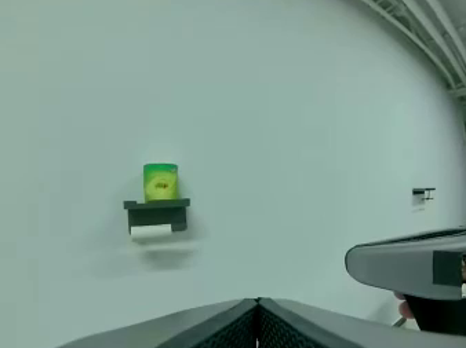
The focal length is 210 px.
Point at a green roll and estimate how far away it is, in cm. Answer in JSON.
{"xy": [159, 176], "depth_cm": 50.1}
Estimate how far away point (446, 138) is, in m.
1.741
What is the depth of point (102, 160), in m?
0.504
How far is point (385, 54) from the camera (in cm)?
119.3
